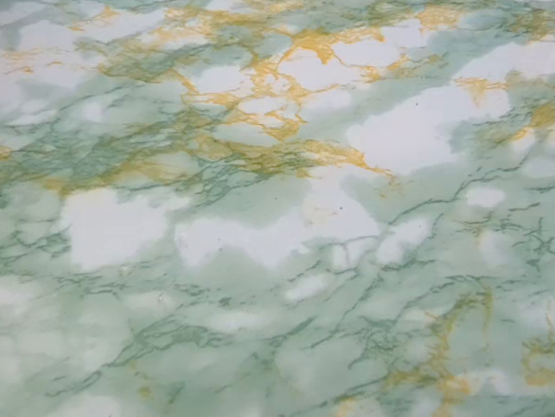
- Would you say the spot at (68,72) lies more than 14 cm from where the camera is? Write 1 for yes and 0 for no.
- 1
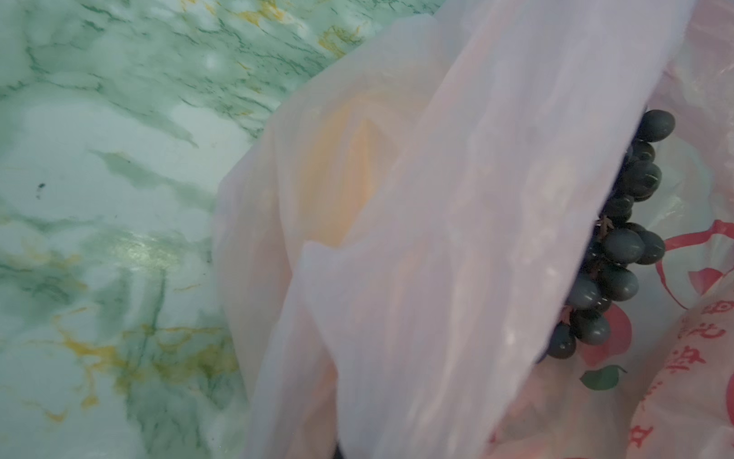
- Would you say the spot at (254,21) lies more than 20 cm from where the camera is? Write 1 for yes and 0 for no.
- 0
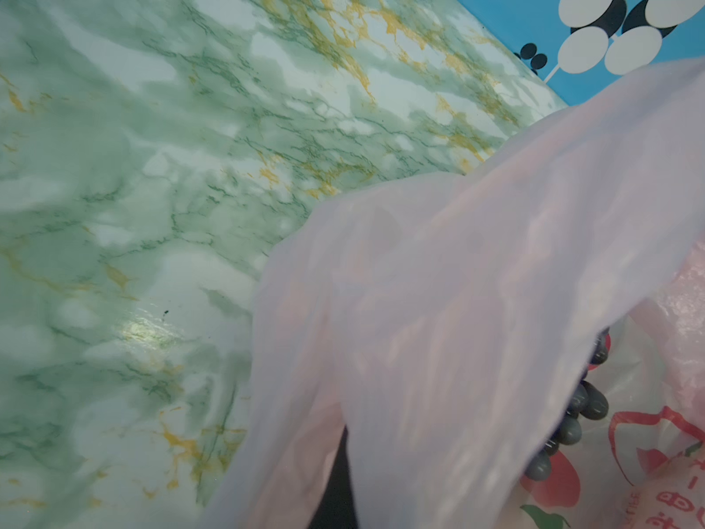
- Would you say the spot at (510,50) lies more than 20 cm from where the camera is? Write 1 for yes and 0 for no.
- 1
